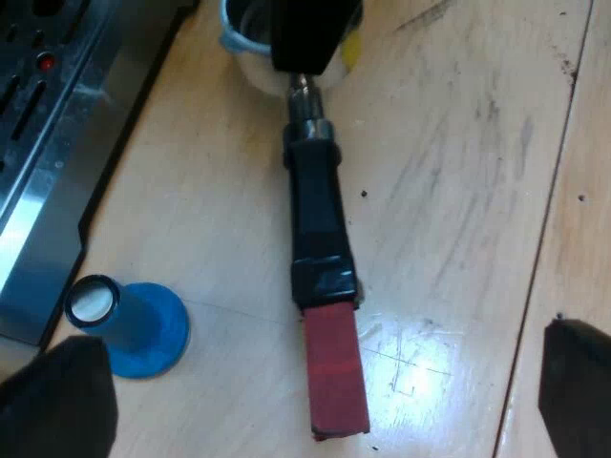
1. Where would you grab the blue tamper, its left or right side, to pull it in toward the middle of the image?
right
2. Would the blue tamper appear on the left or right if this photo were shown unmirrored?
left
3. Which image half, left or right, should the arm drop a lid in so it is on the other side from the part of the drip tray at pixel [81, 59]?
right
